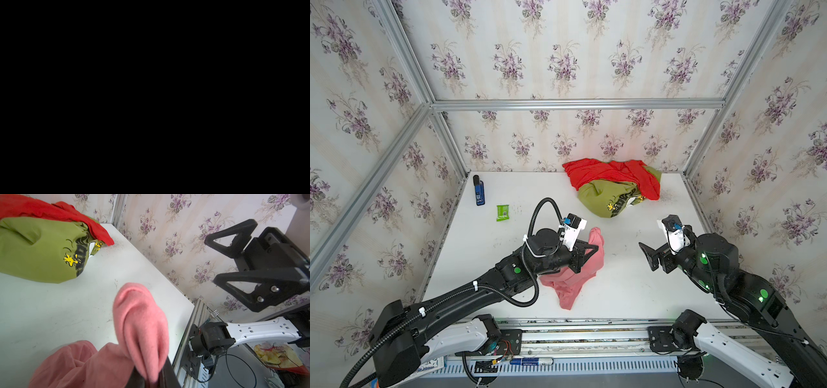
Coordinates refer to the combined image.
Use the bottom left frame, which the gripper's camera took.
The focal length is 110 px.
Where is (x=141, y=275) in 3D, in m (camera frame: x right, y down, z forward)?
(-0.059, -0.065, 0.543)

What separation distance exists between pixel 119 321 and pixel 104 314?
31.0cm

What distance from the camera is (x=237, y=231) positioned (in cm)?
19.4

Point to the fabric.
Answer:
(142,319)

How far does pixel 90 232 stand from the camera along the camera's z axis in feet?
1.402

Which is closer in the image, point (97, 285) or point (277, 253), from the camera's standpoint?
point (277, 253)

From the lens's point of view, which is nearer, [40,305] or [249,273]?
[249,273]

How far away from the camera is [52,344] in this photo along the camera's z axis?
0.245 metres

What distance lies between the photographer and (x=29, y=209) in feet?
0.954

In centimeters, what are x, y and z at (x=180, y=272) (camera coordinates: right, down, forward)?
(17.3, -10.2, 68.6)

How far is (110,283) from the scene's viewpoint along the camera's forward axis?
0.421 metres

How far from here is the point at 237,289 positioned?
0.154 m

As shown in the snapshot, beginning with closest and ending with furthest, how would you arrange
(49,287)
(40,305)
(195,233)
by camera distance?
(40,305), (49,287), (195,233)

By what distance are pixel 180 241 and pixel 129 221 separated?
1.216ft

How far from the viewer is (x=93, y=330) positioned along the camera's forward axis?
0.301 m

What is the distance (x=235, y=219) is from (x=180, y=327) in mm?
501

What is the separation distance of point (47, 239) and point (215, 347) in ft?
1.742

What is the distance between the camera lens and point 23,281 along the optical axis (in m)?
0.287
